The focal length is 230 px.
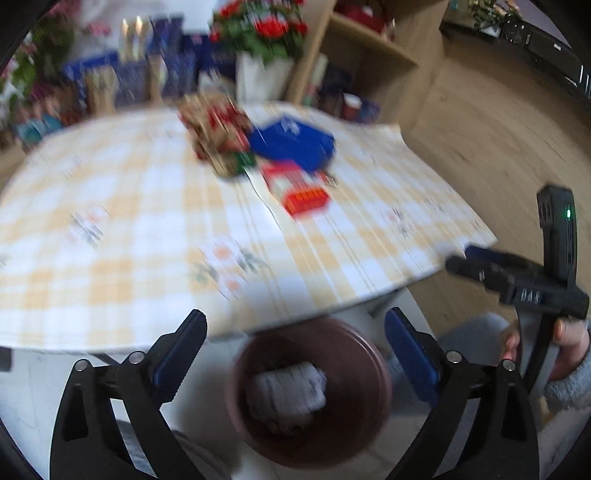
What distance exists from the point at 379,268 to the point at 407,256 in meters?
0.067

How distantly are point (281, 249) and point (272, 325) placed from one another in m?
0.086

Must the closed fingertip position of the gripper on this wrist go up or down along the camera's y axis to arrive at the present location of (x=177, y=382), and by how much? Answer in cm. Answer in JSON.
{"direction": "down", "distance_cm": 2.1}

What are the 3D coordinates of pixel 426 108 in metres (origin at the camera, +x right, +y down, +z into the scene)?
(0.547, -0.566, 0.693)

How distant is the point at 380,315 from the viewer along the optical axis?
2.654ft

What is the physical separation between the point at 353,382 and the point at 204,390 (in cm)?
39.9

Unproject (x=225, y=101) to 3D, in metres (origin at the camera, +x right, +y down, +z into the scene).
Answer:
(-0.120, -0.252, 0.329)

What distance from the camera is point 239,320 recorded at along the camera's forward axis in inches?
6.92

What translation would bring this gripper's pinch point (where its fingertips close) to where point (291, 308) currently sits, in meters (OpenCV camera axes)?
(-0.002, 0.021, 0.066)

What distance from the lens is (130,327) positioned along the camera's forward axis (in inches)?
5.51

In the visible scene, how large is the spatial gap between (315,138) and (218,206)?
0.258 metres

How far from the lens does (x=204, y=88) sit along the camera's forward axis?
25.46 inches

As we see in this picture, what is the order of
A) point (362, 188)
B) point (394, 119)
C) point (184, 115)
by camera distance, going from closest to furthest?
point (184, 115) → point (362, 188) → point (394, 119)

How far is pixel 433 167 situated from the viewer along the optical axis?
2.420ft

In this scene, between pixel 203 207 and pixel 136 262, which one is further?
pixel 203 207

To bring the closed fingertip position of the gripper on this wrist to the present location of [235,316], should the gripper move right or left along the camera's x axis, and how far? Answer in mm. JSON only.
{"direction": "left", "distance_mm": 48}

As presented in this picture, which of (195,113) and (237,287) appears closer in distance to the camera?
(237,287)

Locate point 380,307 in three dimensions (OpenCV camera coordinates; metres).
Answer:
(0.318, 0.228, 0.776)

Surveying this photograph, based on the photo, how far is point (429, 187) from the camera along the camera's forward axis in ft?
1.701

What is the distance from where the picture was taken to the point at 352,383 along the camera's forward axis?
390mm

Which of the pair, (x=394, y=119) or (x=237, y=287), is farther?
(x=394, y=119)

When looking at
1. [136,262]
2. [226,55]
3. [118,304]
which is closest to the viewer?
[118,304]

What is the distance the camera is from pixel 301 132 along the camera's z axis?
0.406 m

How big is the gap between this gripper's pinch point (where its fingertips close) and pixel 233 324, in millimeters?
70

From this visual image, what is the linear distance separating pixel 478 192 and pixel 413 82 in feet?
1.552

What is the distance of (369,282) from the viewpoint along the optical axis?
0.241 metres

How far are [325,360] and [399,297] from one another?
1.910 feet
